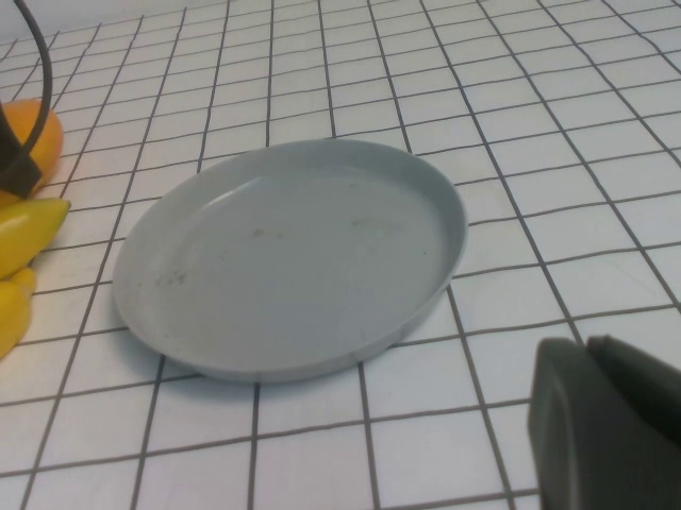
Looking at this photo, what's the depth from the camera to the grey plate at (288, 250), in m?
around 0.37 m
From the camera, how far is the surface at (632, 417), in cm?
around 9 cm
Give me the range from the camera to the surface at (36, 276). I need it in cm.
around 39 cm
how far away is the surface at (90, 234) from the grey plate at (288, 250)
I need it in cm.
around 14 cm
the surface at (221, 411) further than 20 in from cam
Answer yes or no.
no
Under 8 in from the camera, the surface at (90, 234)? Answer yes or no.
no
